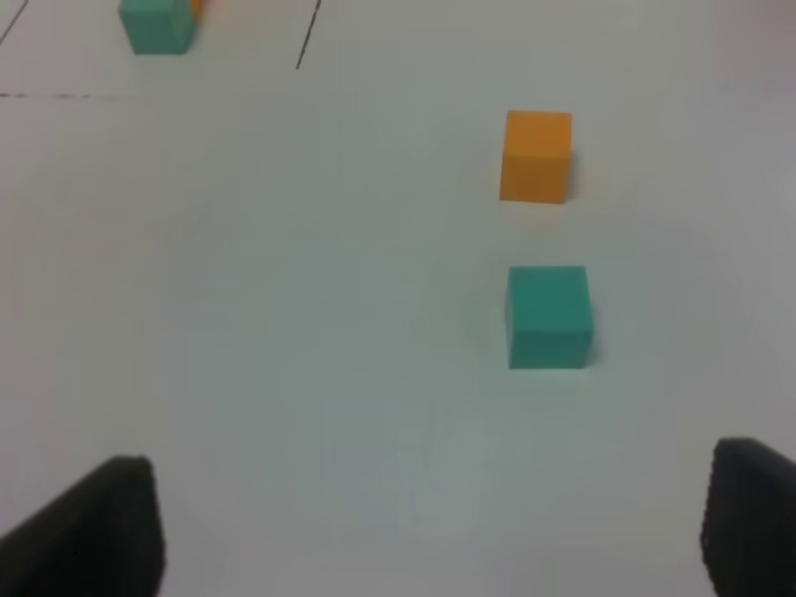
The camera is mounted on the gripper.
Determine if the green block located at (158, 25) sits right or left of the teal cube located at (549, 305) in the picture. left
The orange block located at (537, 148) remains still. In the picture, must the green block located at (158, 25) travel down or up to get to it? down
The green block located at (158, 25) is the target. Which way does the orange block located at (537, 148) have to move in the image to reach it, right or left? left
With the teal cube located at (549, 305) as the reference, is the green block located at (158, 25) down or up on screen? up
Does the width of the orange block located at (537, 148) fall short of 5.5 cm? Yep
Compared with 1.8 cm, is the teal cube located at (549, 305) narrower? Nope
